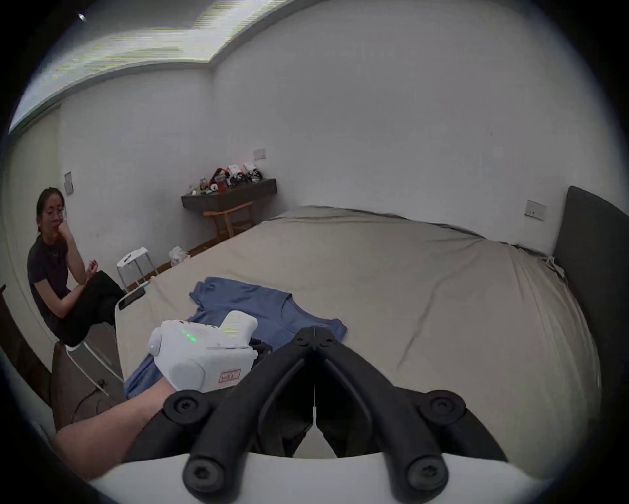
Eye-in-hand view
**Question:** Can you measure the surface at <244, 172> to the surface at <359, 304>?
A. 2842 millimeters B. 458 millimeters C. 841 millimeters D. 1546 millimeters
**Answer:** D.

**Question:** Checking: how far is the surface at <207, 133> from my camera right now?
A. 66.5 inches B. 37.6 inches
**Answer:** A.

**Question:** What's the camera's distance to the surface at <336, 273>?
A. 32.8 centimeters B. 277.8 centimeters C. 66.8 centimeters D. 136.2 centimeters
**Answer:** C.

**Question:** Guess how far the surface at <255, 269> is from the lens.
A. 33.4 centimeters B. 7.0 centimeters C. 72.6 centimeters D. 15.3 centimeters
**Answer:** C.

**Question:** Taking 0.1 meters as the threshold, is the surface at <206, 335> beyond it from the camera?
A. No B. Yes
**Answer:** B.

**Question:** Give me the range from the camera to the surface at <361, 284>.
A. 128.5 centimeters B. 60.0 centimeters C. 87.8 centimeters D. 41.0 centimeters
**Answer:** B.

